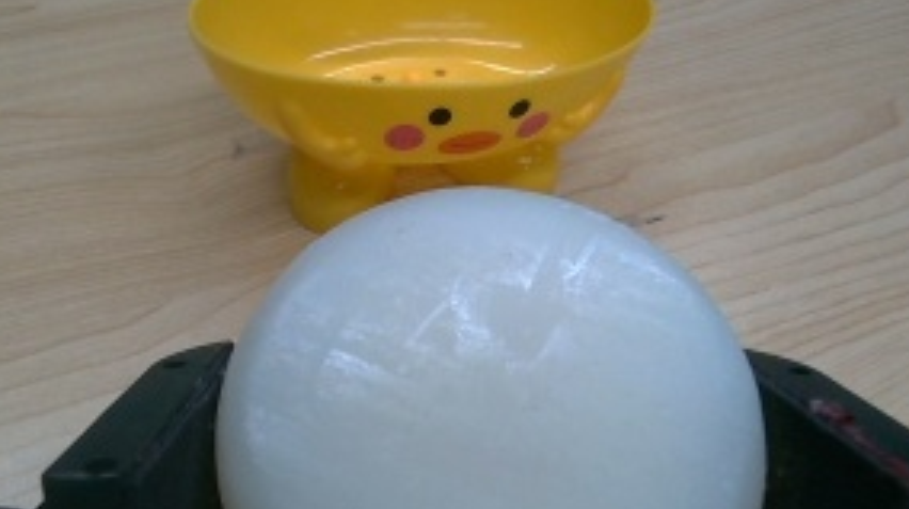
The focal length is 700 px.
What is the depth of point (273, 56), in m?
0.20
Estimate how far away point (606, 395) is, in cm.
7.6
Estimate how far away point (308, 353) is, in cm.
7.9
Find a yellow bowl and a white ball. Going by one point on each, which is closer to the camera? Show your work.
Yellow bowl: pixel (459, 24), depth ~ 21.9 cm
White ball: pixel (494, 433), depth ~ 7.5 cm
Compare the depths: 7.5 < 21.9
Closer to the camera: white ball
